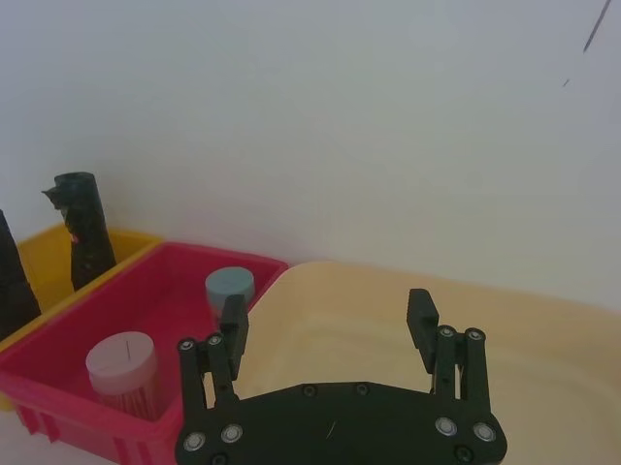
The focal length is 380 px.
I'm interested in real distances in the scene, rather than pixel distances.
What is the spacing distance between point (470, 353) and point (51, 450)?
0.348 metres

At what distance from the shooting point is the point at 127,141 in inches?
18.80

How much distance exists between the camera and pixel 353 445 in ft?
0.324

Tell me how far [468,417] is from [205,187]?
419 mm

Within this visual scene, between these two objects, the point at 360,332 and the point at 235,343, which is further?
the point at 360,332

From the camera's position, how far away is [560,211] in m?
0.340

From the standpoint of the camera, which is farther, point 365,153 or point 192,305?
point 192,305

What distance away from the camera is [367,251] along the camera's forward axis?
43.5 centimetres

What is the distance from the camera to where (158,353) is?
16.13 inches

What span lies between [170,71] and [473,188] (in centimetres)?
34.3

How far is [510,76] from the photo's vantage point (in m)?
0.311

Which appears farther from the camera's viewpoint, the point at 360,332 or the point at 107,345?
the point at 360,332

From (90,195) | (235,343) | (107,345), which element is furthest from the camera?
(90,195)

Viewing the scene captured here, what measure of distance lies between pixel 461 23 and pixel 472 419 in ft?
1.027

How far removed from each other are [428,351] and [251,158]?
33.4 cm

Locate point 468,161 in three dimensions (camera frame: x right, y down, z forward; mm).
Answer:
(145, -66, 353)

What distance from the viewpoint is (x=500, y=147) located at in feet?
1.107

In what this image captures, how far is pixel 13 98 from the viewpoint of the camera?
504 mm

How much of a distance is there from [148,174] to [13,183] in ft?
0.872

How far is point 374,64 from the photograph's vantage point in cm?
34.7

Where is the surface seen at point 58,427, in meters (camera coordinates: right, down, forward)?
(-0.203, 0.157, 0.302)

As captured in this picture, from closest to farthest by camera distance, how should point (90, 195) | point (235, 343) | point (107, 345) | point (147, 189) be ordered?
point (235, 343)
point (107, 345)
point (90, 195)
point (147, 189)

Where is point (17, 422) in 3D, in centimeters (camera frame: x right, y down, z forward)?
(-25.7, 16.6, 33.0)
